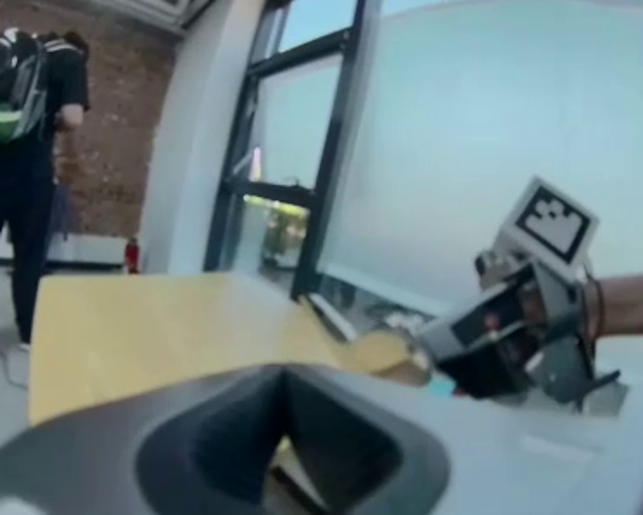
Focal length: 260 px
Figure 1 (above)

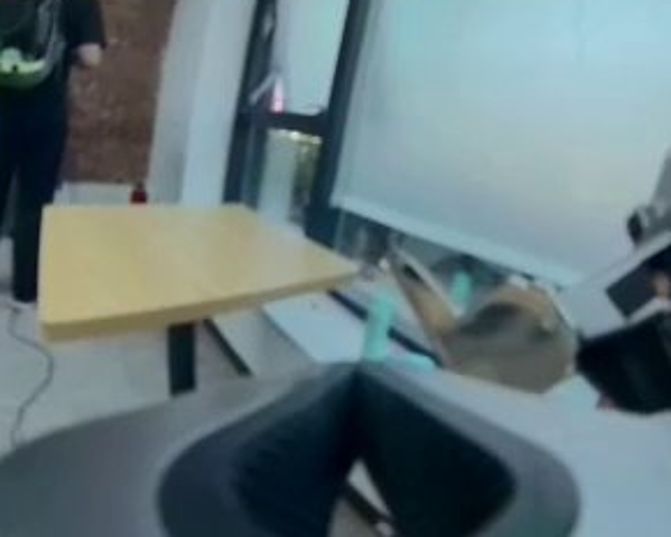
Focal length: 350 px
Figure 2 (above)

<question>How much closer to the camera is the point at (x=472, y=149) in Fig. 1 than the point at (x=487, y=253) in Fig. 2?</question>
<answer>19.3 cm.</answer>
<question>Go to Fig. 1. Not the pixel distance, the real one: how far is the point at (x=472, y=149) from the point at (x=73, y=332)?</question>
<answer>~120.8 cm.</answer>
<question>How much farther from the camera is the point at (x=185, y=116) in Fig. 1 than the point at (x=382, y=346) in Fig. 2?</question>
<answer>54.2 cm.</answer>
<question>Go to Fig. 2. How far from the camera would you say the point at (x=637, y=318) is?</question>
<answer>~13.4 cm.</answer>
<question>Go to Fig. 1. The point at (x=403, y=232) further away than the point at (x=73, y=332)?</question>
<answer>Yes.</answer>
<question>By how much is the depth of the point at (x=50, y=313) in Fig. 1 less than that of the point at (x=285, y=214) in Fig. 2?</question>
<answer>167.0 cm.</answer>
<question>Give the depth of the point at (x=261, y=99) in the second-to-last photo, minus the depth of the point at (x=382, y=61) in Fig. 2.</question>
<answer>43.3 cm.</answer>
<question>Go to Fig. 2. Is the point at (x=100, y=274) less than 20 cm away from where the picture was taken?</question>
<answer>No.</answer>
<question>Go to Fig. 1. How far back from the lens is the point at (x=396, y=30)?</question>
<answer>~95.3 cm.</answer>
